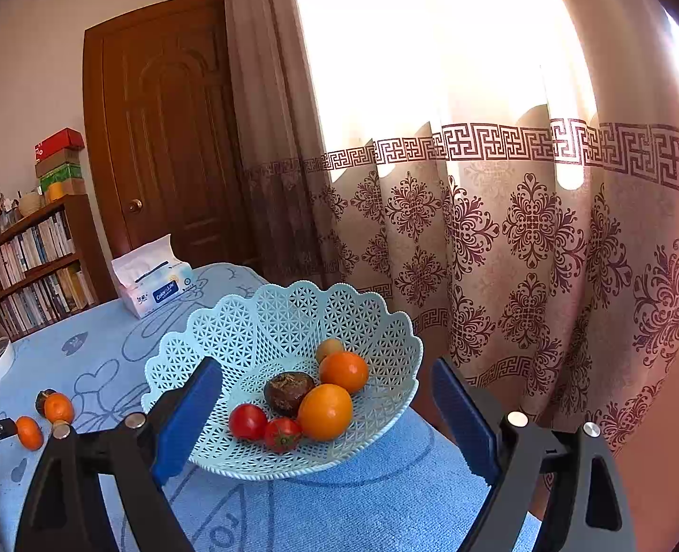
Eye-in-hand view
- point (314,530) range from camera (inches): 4.6
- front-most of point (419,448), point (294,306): point (419,448)
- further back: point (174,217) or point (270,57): point (174,217)
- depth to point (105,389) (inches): 9.3
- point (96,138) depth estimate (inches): 36.9
